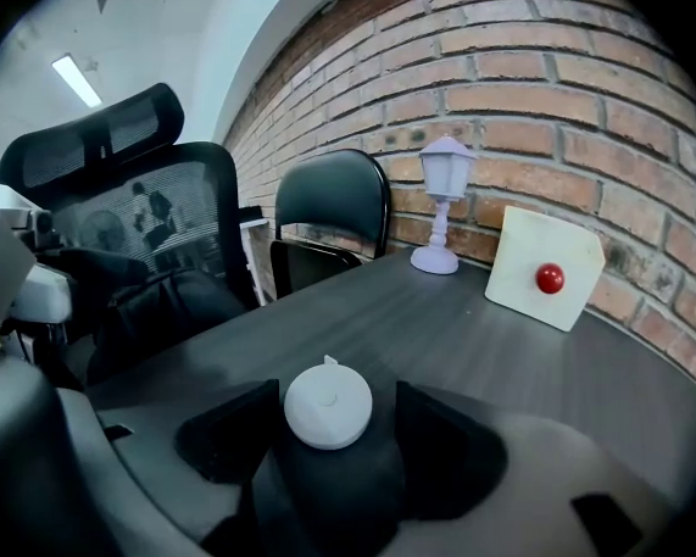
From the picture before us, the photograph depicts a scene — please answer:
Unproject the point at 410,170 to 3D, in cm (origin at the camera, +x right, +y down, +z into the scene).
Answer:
(12.0, -20.9, 32.1)

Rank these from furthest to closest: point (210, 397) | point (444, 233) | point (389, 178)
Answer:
point (389, 178)
point (444, 233)
point (210, 397)

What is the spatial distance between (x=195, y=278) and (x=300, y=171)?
0.43 m

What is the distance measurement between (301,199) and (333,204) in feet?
0.44

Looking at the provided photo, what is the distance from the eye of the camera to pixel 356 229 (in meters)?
0.42

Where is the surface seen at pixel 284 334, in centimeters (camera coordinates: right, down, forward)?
(-5.8, 5.2, 15.9)

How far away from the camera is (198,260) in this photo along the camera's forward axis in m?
0.27

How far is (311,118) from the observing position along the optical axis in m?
0.46

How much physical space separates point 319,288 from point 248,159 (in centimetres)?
116.4

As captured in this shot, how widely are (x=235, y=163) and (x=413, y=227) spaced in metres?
1.47

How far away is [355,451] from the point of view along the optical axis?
0.08 m

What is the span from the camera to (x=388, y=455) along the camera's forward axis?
7.3 cm

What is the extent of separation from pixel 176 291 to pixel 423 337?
29.9 cm

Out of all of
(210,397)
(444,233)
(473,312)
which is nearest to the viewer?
(210,397)

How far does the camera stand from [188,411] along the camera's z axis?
0.276 ft

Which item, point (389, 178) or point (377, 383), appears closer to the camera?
point (377, 383)

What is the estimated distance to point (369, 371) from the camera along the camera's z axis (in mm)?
124

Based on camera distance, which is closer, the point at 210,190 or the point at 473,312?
the point at 473,312

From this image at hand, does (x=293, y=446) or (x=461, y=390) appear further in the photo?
(x=461, y=390)

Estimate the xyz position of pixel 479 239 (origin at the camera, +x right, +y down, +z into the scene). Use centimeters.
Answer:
(22.0, -6.7, 27.2)

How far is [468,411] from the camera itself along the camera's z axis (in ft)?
0.29

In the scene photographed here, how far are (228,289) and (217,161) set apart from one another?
259 mm

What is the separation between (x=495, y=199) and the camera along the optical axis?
23.3 centimetres
